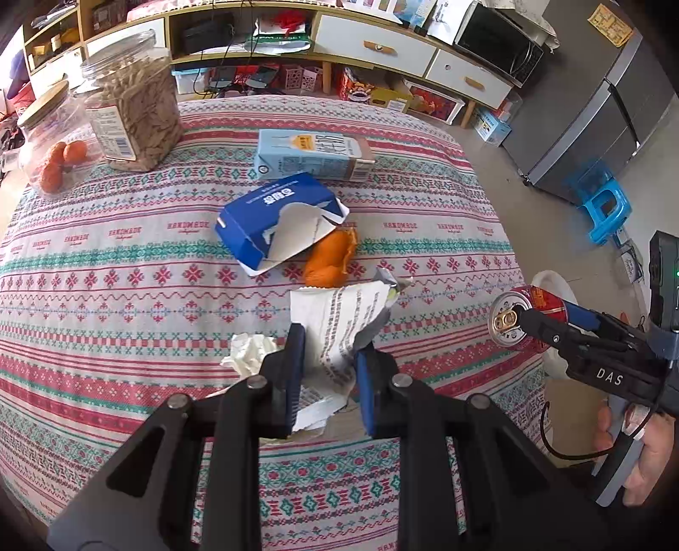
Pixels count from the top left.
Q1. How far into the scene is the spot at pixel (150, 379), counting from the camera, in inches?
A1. 5.9

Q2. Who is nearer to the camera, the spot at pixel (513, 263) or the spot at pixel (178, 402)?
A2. spot at pixel (178, 402)

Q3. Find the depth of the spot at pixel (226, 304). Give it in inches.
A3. 7.7

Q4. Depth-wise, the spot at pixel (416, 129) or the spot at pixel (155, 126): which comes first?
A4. spot at pixel (155, 126)

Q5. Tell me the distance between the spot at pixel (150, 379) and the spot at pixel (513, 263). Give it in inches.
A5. 17.0

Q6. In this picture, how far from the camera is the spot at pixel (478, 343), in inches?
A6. 8.9

